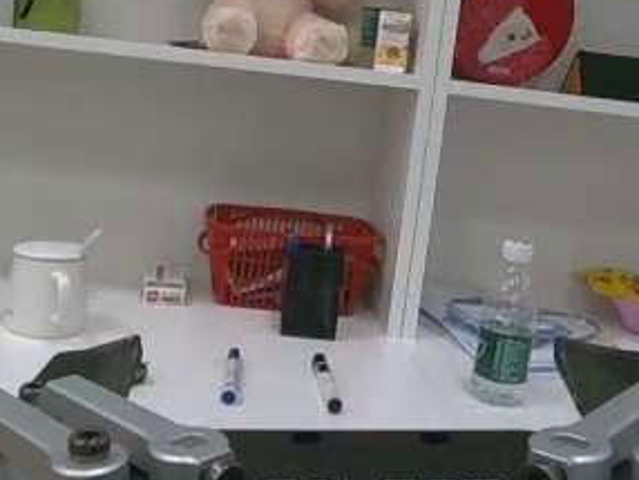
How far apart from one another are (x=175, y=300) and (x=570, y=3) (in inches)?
27.99

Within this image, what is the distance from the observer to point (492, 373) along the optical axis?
95.9 centimetres

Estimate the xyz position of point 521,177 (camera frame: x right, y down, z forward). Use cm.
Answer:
(31.9, -10.1, 138.7)

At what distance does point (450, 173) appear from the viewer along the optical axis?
1.37m

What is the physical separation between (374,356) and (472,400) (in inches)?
5.85

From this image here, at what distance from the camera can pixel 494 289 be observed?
1.42m

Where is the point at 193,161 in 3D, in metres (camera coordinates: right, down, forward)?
(-0.192, -0.120, 1.326)

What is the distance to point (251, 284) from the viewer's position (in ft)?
3.96

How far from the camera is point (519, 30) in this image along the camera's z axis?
126.0 cm

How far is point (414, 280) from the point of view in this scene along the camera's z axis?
1.15 metres

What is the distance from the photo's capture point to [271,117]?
1323mm

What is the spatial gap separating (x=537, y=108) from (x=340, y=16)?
360mm

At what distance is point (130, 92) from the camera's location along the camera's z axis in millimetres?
1293

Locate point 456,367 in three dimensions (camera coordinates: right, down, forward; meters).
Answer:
(0.165, 0.152, 1.079)

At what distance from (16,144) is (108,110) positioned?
145mm

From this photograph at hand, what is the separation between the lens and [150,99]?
4.258 ft

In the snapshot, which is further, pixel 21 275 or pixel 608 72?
pixel 608 72

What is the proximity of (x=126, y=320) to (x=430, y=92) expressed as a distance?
47.5 centimetres

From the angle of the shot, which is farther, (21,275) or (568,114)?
(568,114)

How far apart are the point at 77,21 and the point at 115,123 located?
16.3 cm
